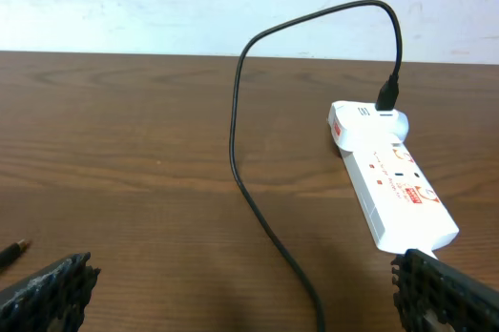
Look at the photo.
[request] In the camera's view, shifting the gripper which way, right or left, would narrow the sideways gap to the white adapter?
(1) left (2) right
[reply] 2
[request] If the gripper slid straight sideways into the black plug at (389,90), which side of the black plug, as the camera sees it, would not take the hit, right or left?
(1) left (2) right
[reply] 2
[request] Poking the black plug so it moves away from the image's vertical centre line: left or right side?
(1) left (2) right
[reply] 1
